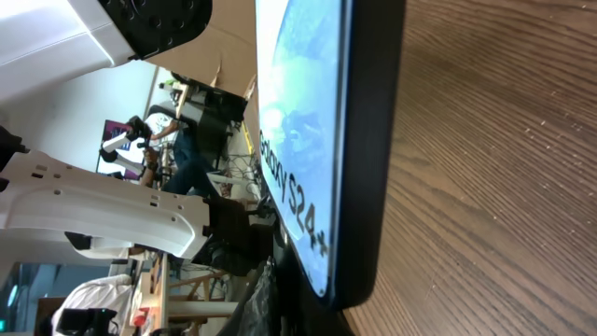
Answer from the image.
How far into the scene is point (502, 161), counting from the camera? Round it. 25 centimeters
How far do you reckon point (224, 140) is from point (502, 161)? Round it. 363 centimeters
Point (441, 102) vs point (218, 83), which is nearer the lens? Point (441, 102)
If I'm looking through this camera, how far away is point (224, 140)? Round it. 371 centimeters
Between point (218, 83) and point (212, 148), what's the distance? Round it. 294 centimeters
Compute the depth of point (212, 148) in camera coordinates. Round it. 367 centimeters
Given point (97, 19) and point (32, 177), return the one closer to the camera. Point (97, 19)
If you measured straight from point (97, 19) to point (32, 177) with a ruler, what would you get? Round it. 19 centimeters
